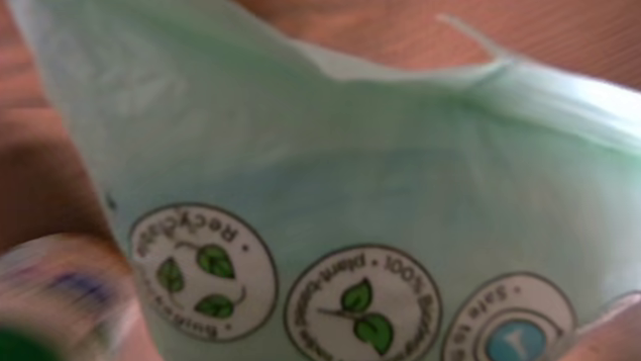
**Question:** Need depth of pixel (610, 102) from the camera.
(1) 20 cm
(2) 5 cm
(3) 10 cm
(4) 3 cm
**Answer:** (1) 20 cm

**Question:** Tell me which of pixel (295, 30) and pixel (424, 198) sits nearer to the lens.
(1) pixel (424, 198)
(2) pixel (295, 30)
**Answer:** (2) pixel (295, 30)

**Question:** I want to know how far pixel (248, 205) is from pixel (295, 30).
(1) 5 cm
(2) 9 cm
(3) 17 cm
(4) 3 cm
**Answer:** (2) 9 cm

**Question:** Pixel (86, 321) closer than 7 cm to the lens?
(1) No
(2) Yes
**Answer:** (1) No

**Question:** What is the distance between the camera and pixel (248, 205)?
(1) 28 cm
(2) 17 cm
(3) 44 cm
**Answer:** (2) 17 cm

